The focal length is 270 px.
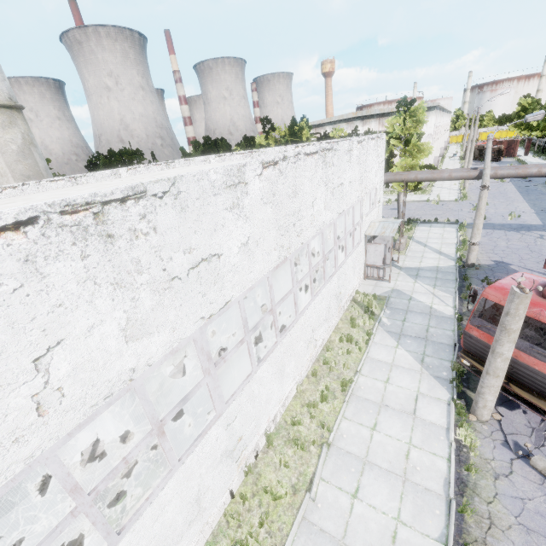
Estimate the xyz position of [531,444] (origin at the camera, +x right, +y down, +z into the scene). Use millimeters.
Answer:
(6806, 4533, 7199)

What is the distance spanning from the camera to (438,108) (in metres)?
37.4

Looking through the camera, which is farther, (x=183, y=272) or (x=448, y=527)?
(x=448, y=527)

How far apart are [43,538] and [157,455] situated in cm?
531

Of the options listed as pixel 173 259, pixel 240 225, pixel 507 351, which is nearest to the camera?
pixel 173 259

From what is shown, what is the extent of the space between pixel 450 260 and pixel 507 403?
37.0 ft

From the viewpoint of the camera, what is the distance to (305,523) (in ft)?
21.5

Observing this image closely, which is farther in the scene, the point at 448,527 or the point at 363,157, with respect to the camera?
the point at 363,157

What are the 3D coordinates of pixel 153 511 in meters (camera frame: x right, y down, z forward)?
(-2.19, 4.36, 5.00)

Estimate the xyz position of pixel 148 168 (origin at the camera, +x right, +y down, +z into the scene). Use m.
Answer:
(-10.64, -8.89, 23.23)

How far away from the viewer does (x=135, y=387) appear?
4398mm

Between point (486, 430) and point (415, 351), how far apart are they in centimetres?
342

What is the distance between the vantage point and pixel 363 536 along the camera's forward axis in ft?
20.5

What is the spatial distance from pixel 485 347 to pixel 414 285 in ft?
26.1

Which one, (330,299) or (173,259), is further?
(330,299)

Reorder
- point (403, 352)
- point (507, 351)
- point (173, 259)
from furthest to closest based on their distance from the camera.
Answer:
point (403, 352)
point (507, 351)
point (173, 259)

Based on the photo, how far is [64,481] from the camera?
367 cm

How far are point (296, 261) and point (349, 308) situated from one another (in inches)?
278

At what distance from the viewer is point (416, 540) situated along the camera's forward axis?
603 cm

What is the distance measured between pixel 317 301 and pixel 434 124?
39145 millimetres

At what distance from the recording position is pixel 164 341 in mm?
4723

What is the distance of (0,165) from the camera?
16562mm

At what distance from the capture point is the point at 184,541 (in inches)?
230
